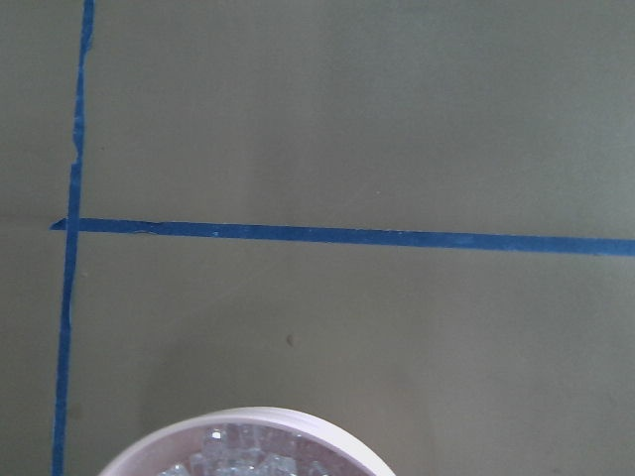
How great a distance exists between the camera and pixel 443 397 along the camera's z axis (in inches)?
11.59

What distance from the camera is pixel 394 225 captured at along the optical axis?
303mm

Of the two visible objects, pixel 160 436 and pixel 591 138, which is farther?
pixel 591 138

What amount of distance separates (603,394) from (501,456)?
73 millimetres

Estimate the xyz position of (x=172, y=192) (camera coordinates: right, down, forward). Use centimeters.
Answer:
(-10.5, -3.1, 33.0)

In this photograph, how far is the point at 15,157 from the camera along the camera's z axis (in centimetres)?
35.3

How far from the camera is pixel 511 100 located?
0.294 meters

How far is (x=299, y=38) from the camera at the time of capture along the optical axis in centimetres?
31.9

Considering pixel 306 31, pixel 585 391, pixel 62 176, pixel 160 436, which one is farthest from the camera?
pixel 62 176

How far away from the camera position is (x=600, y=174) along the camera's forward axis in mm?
283

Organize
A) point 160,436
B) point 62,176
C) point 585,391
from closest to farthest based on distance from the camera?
point 160,436 < point 585,391 < point 62,176

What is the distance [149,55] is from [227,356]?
0.226 m

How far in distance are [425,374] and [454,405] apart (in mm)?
26

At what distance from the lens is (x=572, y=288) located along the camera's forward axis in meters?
0.284

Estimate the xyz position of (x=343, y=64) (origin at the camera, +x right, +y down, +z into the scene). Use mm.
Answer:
(17, -117, 313)

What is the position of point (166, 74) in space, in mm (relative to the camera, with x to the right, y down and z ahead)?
(-111, -118, 334)

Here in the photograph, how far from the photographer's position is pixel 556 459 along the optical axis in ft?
0.925

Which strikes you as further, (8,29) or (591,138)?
(8,29)

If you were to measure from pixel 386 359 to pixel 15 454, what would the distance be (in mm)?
288

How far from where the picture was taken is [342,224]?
309 mm

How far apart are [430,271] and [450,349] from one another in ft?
0.170

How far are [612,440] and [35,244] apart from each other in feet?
1.367
